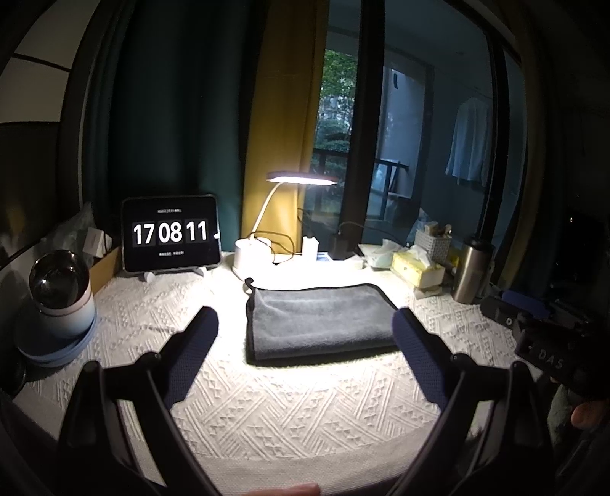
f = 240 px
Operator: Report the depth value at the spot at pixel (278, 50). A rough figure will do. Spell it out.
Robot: Sixteen inches
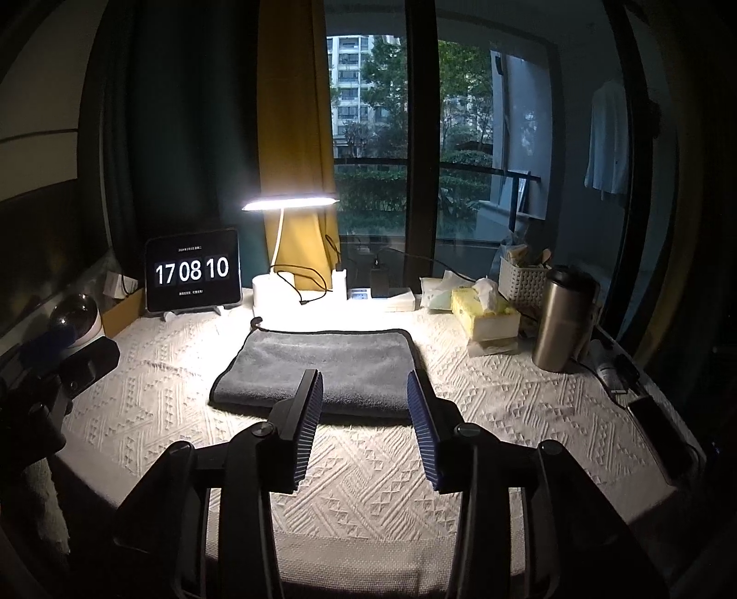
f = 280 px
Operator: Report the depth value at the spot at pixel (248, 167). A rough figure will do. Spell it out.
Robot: Twenty-one inches
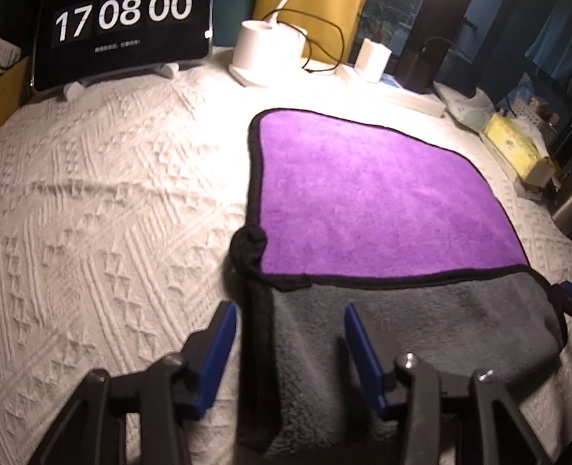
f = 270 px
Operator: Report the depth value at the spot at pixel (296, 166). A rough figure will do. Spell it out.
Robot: Eight inches
